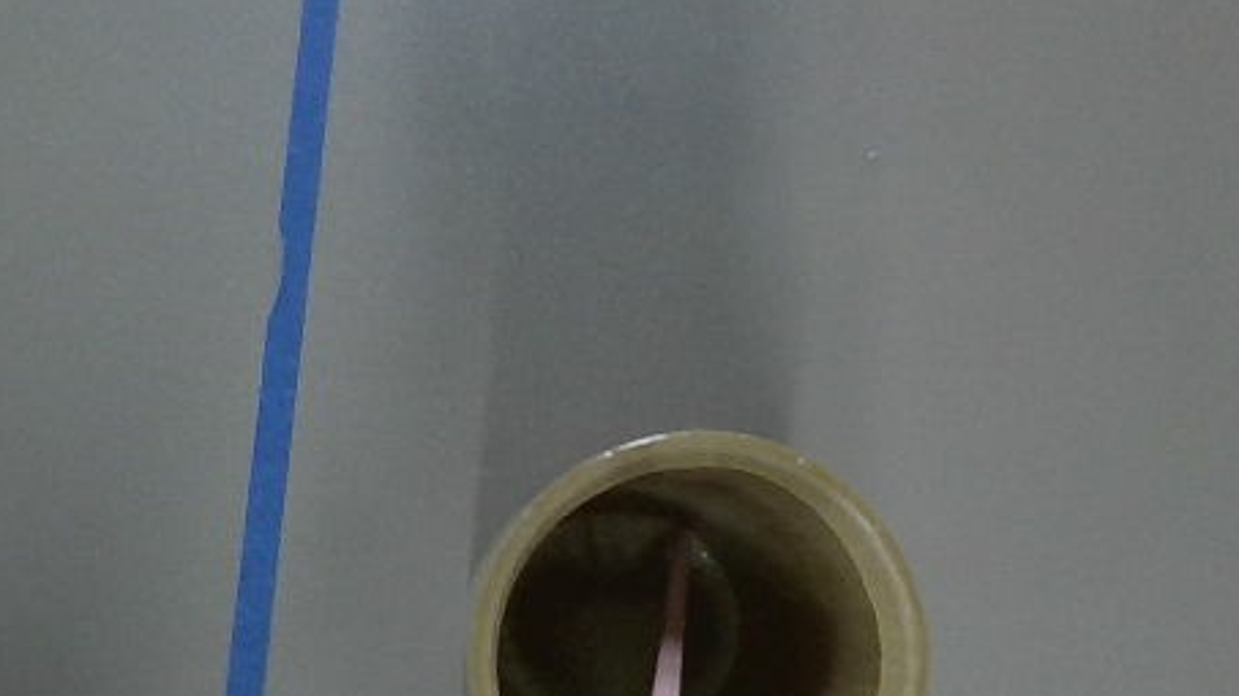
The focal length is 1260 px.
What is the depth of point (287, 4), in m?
0.359
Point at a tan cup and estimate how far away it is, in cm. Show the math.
Pixel: (855, 656)
Edge pixels: (470, 660), (926, 660)
Span in the image = 926 - 470 = 456 px
Actual span ~ 8.0 cm
Distance from the camera = focal length * actual span / span in the image = 1260 * 8.0 / 456 = 22.1 cm
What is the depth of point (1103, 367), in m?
0.363
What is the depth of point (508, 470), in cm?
35.1
